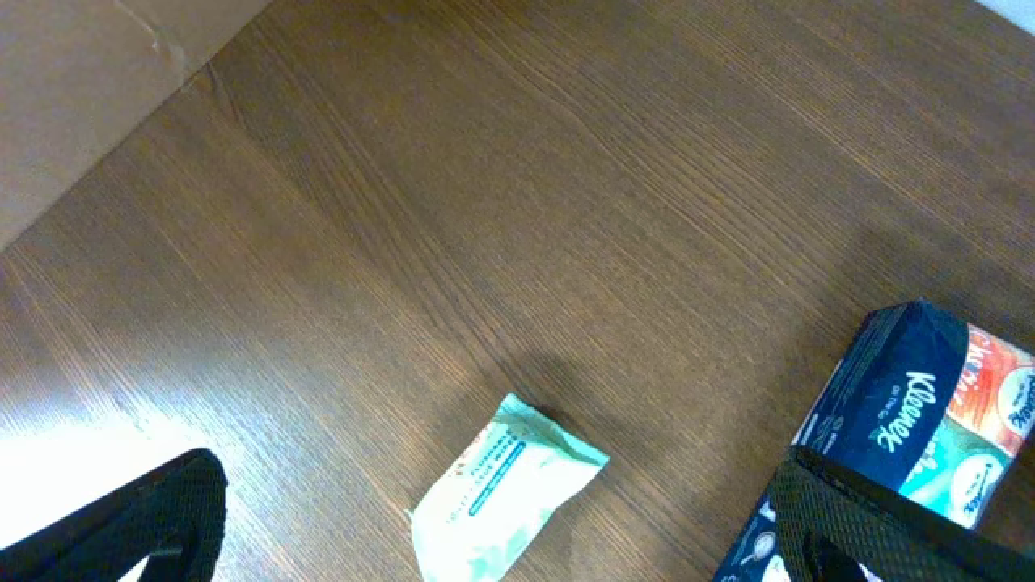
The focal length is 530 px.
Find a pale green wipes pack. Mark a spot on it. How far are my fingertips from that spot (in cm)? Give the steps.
Where the fingertips would meet: pixel (513, 478), depth ≈ 9.5 cm
Pale green wipes pack: pixel (526, 466), depth ≈ 28.7 cm
Ahead = object depth - fingertip depth = 28.7 - 9.5 = 19.2 cm
Right of the fingertips ≈ 0.5 cm
Down from the fingertips ≈ 6.2 cm
Straight-line distance = √(ahead² + right² + down²) = √(19.2² + 0.5² + 6.2²) = 20.2 cm
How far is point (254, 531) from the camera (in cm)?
34.4
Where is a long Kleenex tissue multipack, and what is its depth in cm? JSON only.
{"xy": [922, 417], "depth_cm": 25.7}
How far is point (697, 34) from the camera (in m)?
0.381
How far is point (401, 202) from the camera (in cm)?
38.0
